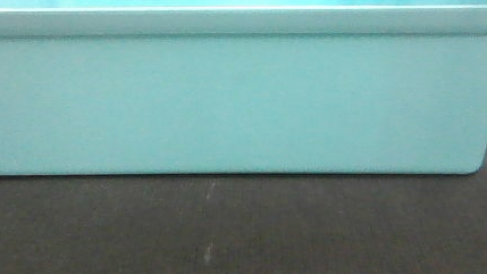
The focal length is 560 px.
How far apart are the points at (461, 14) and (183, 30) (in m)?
0.13
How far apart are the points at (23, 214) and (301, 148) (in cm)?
14.7
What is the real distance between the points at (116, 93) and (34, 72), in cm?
4.2
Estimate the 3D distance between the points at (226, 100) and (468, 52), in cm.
12.3
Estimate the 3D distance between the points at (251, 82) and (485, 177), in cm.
14.1
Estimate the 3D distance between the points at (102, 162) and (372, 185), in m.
0.15
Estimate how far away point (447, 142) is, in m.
0.30
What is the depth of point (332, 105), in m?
0.29
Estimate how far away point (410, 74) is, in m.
0.28
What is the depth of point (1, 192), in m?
0.30
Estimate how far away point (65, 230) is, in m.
0.28
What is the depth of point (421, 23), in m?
0.26
